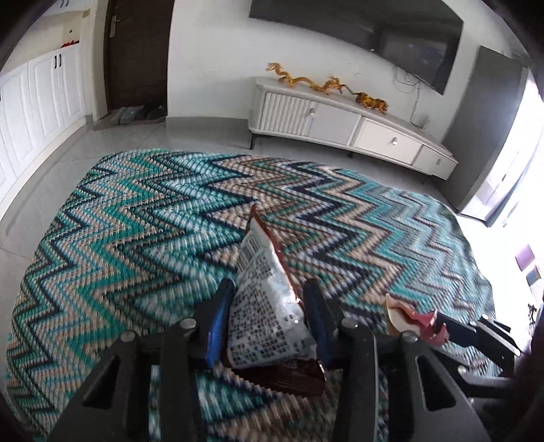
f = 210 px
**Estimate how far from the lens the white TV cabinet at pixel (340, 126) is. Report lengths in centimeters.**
Approx. 109.1 centimeters

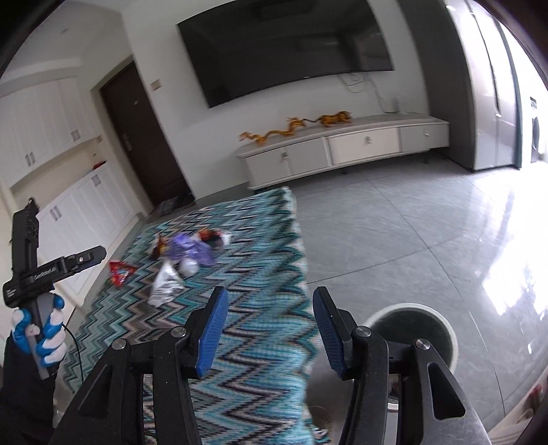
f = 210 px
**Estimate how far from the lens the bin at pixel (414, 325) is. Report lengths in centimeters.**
Approx. 39.7 centimeters

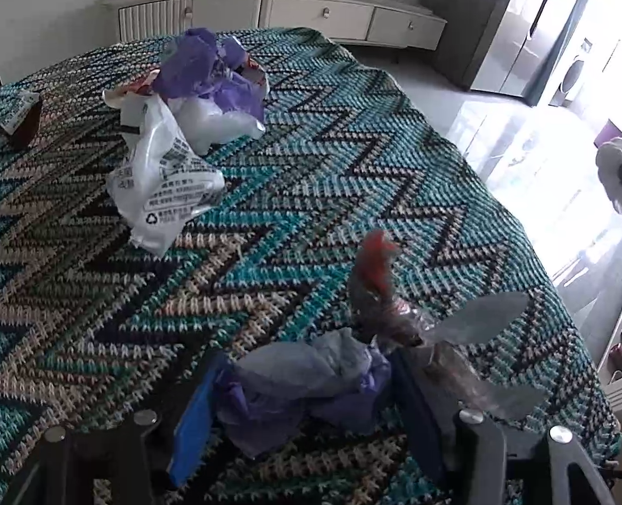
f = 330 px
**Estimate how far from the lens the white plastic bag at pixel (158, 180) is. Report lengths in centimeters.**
Approx. 13.3 centimeters

